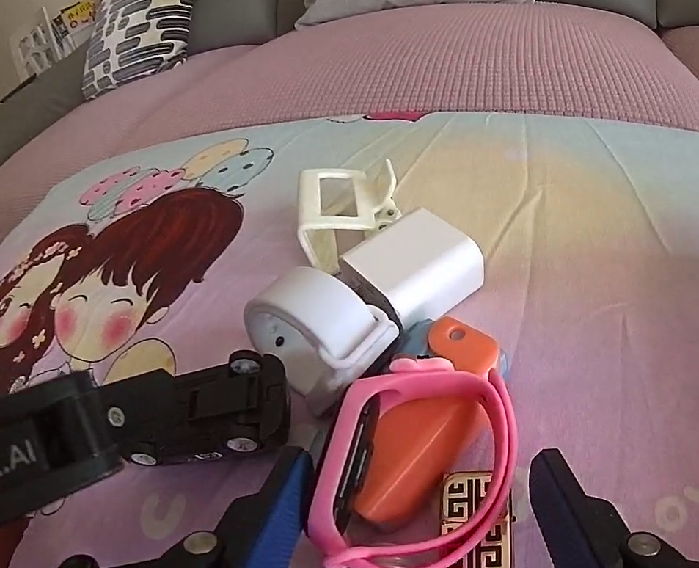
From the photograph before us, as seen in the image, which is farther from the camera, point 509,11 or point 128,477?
point 509,11

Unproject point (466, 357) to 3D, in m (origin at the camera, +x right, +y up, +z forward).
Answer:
(0.036, -0.023, 0.137)

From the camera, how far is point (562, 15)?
516mm

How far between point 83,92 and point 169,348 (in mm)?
1212

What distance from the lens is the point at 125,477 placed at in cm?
16.1

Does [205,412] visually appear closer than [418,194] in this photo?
Yes

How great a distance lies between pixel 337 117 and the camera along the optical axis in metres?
0.36

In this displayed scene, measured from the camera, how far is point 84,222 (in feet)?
1.11

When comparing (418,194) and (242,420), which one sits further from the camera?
(418,194)

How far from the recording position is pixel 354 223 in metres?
0.19

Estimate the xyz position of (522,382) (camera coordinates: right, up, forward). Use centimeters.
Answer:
(5.9, -3.4, 14.5)

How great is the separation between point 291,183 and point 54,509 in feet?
0.74

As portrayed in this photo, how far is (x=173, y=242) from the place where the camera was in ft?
0.87

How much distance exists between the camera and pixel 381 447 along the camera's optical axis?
12.4 centimetres

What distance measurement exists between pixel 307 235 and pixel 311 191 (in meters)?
0.03

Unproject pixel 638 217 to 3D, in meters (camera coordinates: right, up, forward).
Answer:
(0.136, 0.036, 0.183)

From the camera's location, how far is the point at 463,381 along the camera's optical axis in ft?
0.39

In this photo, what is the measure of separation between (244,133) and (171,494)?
0.31 m

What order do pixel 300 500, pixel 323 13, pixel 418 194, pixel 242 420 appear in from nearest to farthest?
pixel 300 500
pixel 242 420
pixel 418 194
pixel 323 13

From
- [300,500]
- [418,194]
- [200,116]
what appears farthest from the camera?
[200,116]

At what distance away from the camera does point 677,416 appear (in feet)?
0.38

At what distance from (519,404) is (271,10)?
1.06m

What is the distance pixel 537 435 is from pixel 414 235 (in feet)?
0.29
